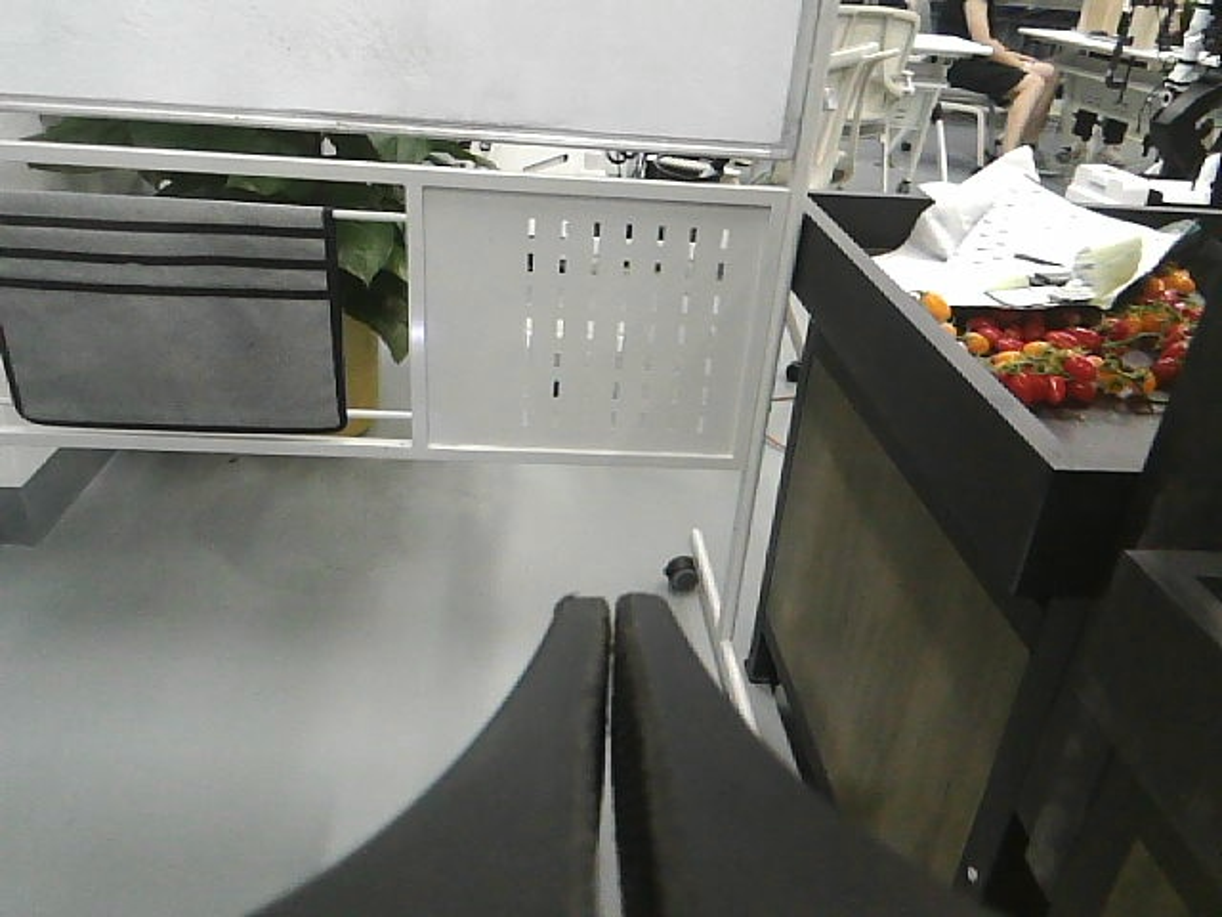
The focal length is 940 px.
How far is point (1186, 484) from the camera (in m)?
0.520
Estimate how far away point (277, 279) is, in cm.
110.4
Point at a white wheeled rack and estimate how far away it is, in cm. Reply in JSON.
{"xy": [600, 316], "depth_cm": 115.9}
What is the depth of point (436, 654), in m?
1.433
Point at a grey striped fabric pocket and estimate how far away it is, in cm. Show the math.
Position in the image: (159, 314)
Opposite edges: (172, 199), (172, 428)
Apparent size = 428 - 199 = 229 px
True size ~ 28.7 cm
Distance = focal length * true size / apparent size = 940 * 28.7 / 229 = 117.8 cm
